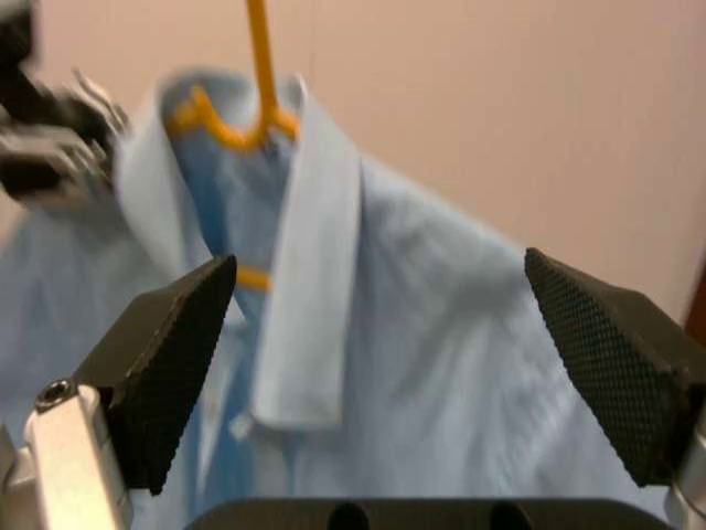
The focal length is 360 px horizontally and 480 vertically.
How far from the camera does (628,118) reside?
57.3cm

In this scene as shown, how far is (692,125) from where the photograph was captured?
55.1 cm

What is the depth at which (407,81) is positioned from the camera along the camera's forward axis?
651 millimetres

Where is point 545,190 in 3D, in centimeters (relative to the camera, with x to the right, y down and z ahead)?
(34.6, -10.2, 62.8)

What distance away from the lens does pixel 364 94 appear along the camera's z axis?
67.3 centimetres

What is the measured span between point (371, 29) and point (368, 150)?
0.164 m

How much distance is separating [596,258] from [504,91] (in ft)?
0.899

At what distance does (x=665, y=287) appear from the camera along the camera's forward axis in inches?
23.69

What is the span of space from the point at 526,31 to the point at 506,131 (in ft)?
0.403

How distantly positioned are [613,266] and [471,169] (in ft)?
0.905

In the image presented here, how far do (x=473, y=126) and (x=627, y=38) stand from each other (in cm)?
24.3

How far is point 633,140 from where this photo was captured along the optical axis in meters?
0.577

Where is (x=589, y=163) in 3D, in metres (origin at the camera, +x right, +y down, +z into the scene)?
(0.407, -0.132, 0.600)

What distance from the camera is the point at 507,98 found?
0.616 metres

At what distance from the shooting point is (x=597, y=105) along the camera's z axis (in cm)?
58.2

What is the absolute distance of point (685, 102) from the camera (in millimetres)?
549

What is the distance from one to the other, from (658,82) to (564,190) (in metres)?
0.172

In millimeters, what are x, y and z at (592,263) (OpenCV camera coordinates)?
(432, -6, 629)
